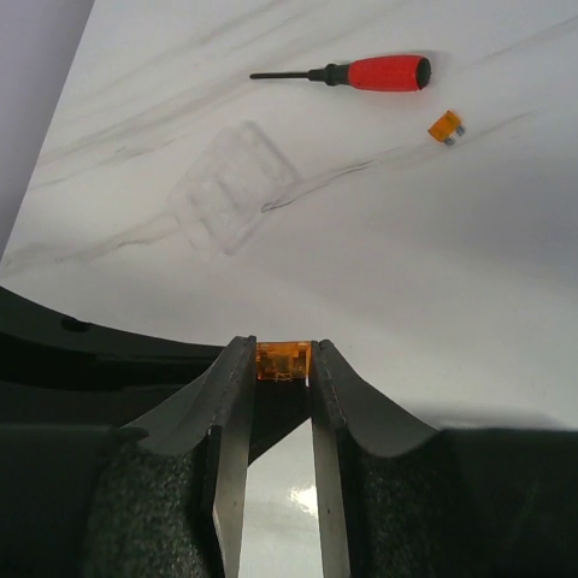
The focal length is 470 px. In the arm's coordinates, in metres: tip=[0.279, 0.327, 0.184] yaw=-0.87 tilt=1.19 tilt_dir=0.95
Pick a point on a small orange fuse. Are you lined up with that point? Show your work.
Small orange fuse: at (281, 361)
Where the gripper would land, going straight down: (273, 349)
Offset right in the picture ≈ 0.002 m
Offset up in the picture ≈ -0.004 m
Picture right, in the arm's axes = (cos(yaw), sin(yaw)) = (cos(-0.87), sin(-0.87)) = (0.645, -0.764)
Picture up, in the arm's axes = (-sin(yaw), cos(yaw)) = (0.764, 0.645)
Move = offset right × picture right + offset up × picture up = 0.002 × (0.645, -0.764) + (-0.004) × (0.764, 0.645) = (-0.002, -0.004) m
Target = tip + move = (0.279, 0.327) + (-0.002, -0.004) = (0.277, 0.323) m
Length of the move = √((-0.002)² + (-0.004)²) = 0.004 m
Lined up (within 0.02 m)? 0.004 < 0.02, so yes
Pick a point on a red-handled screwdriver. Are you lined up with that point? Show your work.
Red-handled screwdriver: at (403, 72)
Where the gripper would land, going straight down: (273, 349)
Offset right in the picture ≈ 0.006 m
Offset up in the picture ≈ 0.194 m
Picture right, in the arm's axes = (cos(yaw), sin(yaw)) = (cos(-0.87), sin(-0.87)) = (0.645, -0.764)
Picture up, in the arm's axes = (-sin(yaw), cos(yaw)) = (0.764, 0.645)
Move = offset right × picture right + offset up × picture up = 0.006 × (0.645, -0.764) + 0.194 × (0.764, 0.645) = (0.152, 0.121) m
Target = tip + move = (0.279, 0.327) + (0.152, 0.121) = (0.431, 0.448) m
Length of the move = √(0.152² + 0.121²) = 0.194 m
Lined up (within 0.02 m)? 0.194 ≥ 0.02, so no
